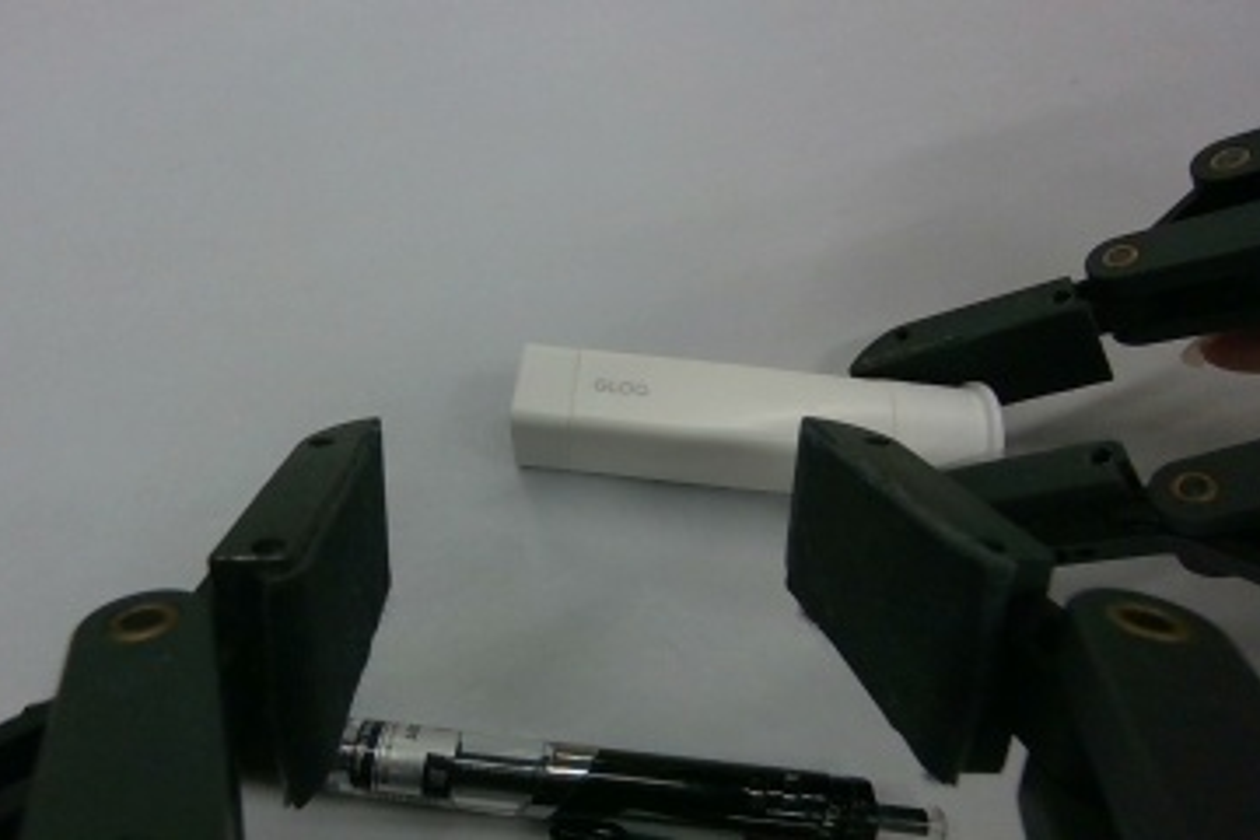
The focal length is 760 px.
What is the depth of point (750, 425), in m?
0.144
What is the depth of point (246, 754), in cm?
7.4
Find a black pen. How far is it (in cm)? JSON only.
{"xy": [603, 792], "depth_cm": 12.0}
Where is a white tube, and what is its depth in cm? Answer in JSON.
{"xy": [684, 421], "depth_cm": 14.5}
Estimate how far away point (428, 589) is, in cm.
14.9
